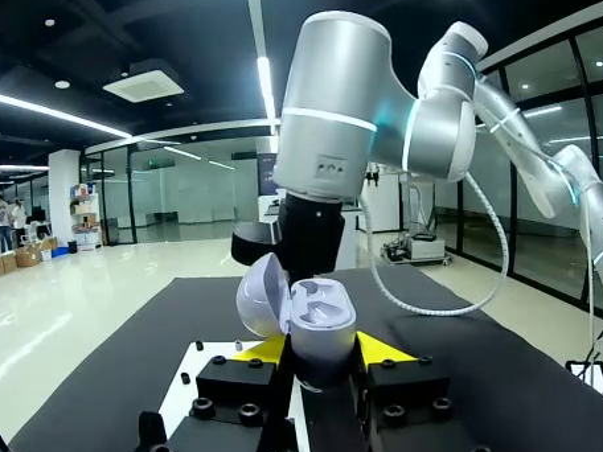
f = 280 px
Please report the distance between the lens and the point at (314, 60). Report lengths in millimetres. About 217 mm.
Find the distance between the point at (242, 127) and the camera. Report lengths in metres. About 5.004 m.
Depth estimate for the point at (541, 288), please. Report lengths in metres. About 1.793 m.
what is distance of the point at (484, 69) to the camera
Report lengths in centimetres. About 237.6 cm.
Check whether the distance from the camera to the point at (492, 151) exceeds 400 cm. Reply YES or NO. NO.
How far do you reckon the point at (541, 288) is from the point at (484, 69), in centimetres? About 253.5 cm.
